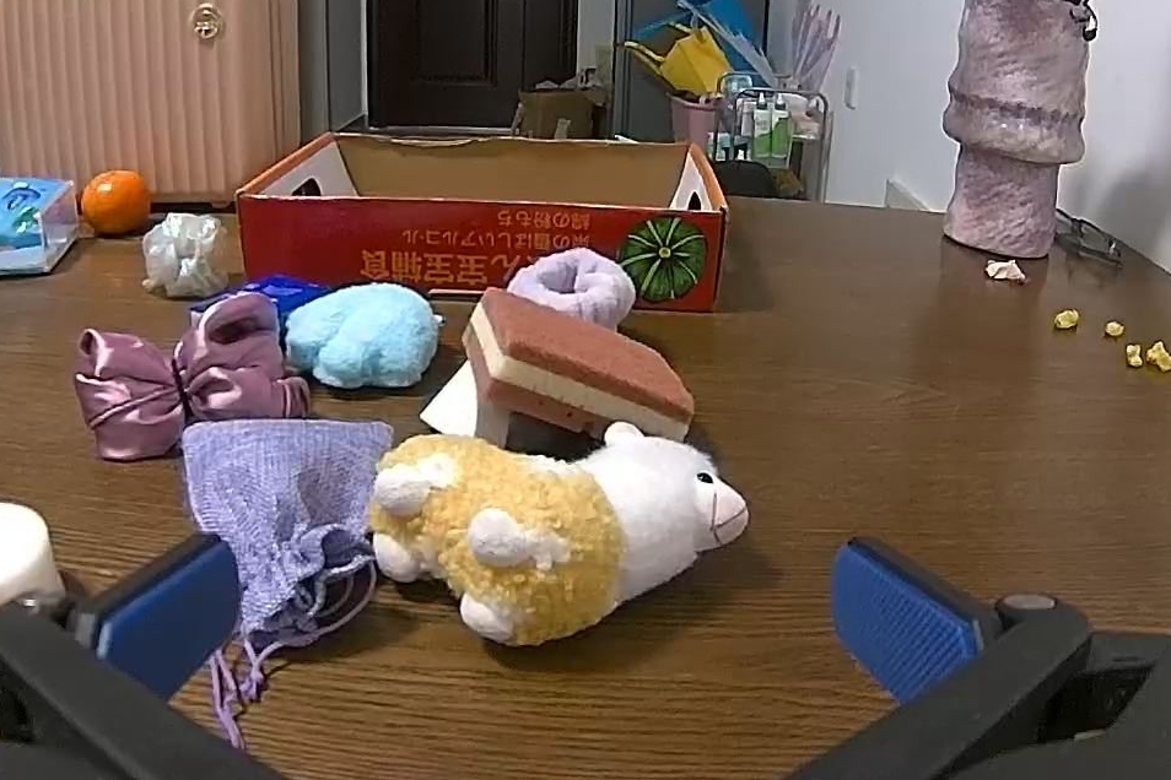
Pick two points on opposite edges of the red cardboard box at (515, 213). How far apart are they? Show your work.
Actual size ≈ 32.3 cm
Edges: (238, 194), (724, 229)
Size in the image = sqrt((724 - 238)^2 + (229 - 194)^2) = 487 px
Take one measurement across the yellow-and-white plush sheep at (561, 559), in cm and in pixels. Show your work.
Actual size ≈ 5.9 cm
Edges: (555, 460), (566, 634)
Size in the image = sqrt((566 - 555)^2 + (634 - 460)^2) = 174 px
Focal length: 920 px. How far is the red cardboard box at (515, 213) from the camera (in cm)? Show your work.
Depth = focal length * actual size / size in the image = 920 * 32.3 / 487 = 61.0 cm
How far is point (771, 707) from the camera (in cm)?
28.0
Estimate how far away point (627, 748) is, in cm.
26.4
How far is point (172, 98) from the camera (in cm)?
76.7
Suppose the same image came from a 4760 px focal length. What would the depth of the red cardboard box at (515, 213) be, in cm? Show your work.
Depth = focal length * actual size / size in the image = 4760 * 32.3 / 487 = 315.7 cm
